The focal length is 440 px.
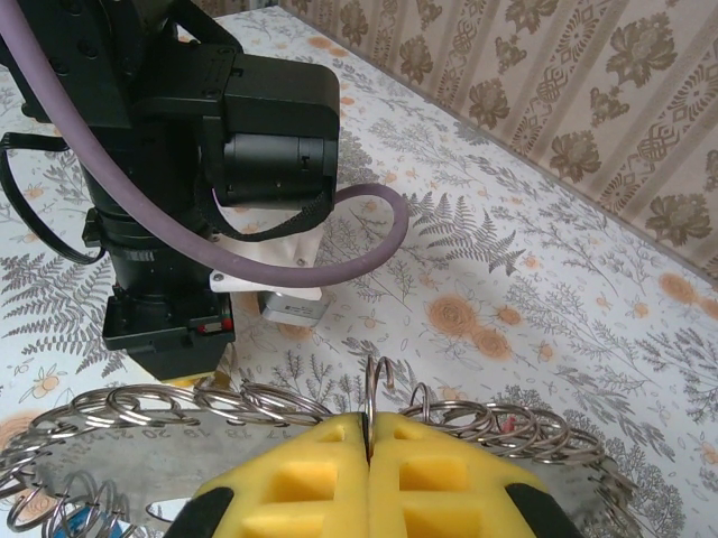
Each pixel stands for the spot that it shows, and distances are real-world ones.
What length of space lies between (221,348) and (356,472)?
22.7cm

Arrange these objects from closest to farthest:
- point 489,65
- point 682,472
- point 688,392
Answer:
point 682,472, point 688,392, point 489,65

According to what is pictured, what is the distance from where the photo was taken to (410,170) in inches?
20.87

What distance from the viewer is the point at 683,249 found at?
52.5cm

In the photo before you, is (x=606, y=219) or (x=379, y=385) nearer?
(x=379, y=385)

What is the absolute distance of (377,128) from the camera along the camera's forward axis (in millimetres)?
578

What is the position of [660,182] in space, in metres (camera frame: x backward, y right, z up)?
(-0.509, 0.350, 0.102)

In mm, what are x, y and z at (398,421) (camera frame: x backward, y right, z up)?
(-83, 7, -29)

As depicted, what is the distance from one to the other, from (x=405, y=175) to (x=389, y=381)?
0.901 feet

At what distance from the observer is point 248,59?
0.643ft

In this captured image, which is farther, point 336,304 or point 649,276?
point 649,276

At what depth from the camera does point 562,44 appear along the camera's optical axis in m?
0.515

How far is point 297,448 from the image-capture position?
7.4 centimetres

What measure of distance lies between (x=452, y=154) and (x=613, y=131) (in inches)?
7.49

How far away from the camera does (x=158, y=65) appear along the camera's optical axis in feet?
0.599

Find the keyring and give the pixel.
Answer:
[168,407]

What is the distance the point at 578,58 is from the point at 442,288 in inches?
13.06

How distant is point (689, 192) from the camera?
1.613ft
